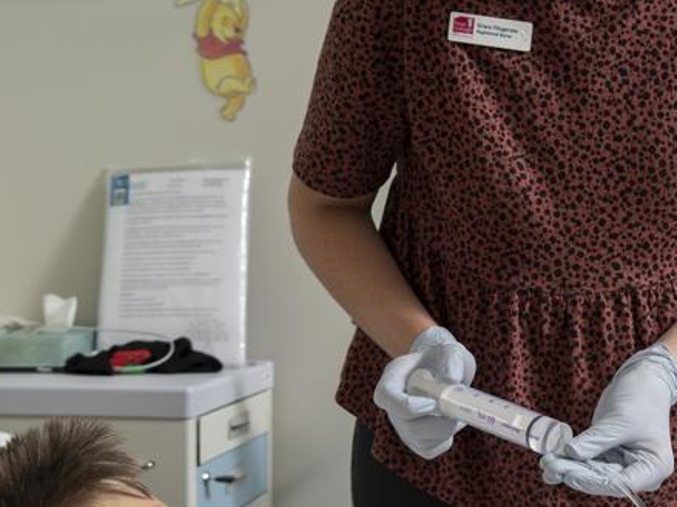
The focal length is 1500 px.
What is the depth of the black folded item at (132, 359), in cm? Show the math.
Edge pixels: (61, 367), (221, 363)
Physical size ≈ 25.5 cm
Size in the image = √((221 − 61)² + (367 − 363)²) = 160 px
Depth = focal length × physical size / size in the image = 1500 × 25.5 / 160 = 239.1 cm
